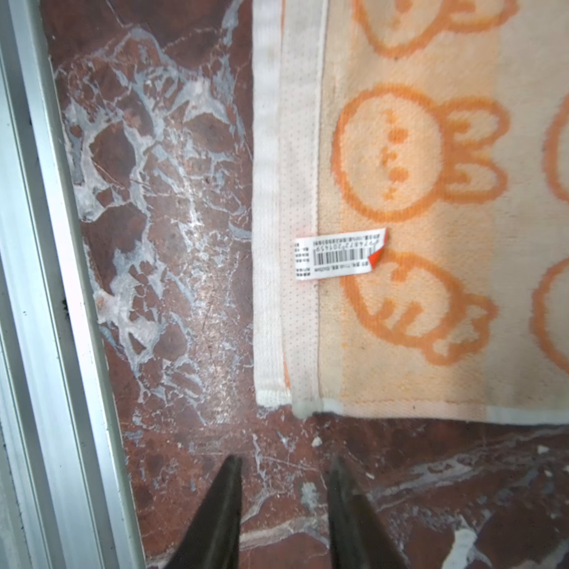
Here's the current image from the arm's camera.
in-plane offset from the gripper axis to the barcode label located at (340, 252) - Right: 2.7cm and up: 3.8cm.
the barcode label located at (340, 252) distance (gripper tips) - 8.2cm.
